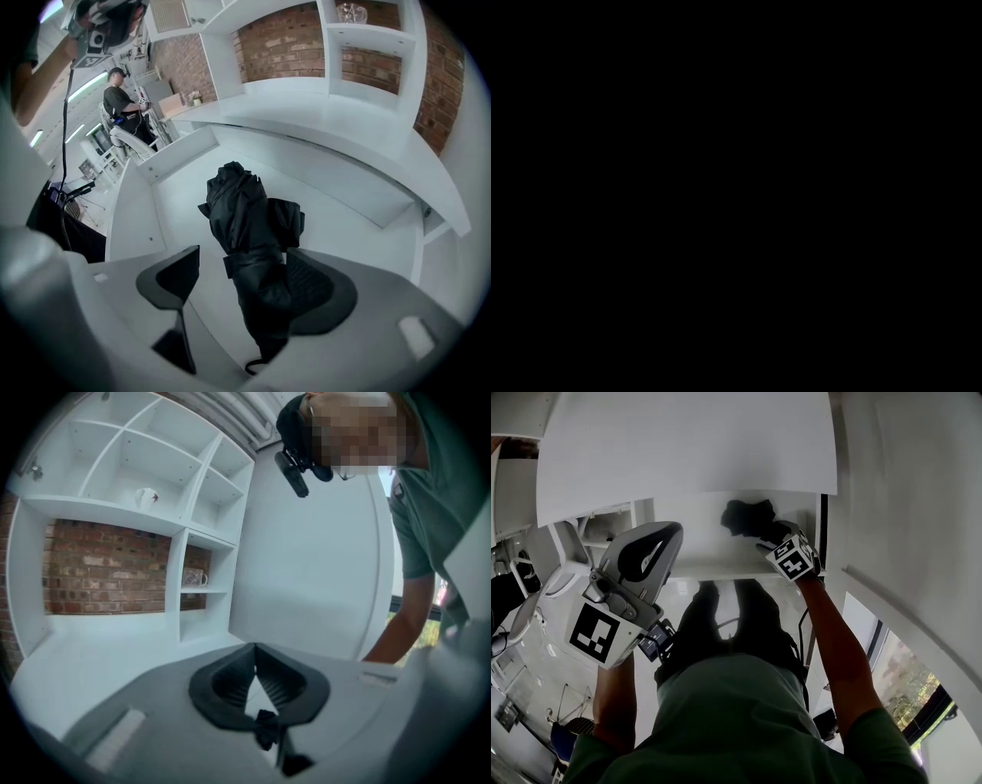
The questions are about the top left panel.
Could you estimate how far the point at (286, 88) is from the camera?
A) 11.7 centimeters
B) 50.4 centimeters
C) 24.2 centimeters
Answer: B
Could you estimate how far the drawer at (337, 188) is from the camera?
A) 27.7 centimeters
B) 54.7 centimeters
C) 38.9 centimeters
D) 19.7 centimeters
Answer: D
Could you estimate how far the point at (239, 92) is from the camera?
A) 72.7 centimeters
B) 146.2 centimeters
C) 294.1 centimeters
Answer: A
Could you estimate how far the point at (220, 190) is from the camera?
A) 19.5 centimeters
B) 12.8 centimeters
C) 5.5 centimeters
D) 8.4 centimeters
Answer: B
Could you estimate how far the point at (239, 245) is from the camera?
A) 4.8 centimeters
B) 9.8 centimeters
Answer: B
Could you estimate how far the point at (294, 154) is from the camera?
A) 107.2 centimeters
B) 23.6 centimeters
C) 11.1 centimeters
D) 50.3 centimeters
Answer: B
